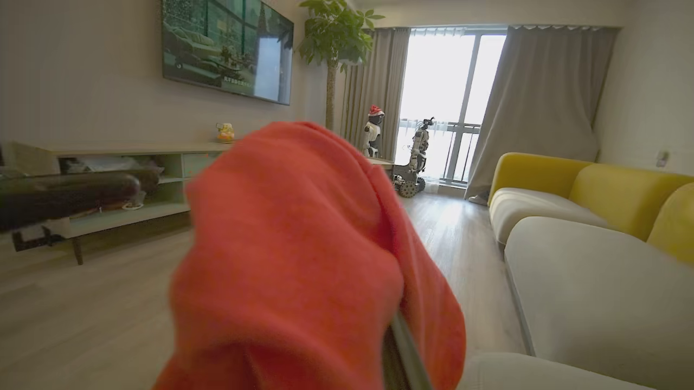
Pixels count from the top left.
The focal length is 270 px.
[request] Where along the depth axis is the surface at 463,67, counting from the camera in feet? Tell me briefly.
[reply] Around 11.6 ft.
[request] Check whether the distance from the camera to the surface at 139,286 exceeds 2 ft. Yes or no?
[reply] yes
[request] please estimate depth for the surface at 484,126
(in feet) Tell me briefly.
[reply] Looks like 10.9 ft.
[request] How far apart are the surface at 156,68 and the surface at 484,126 in real space, point to point in feet? Tell me briefly.
[reply] roughly 10.9 ft
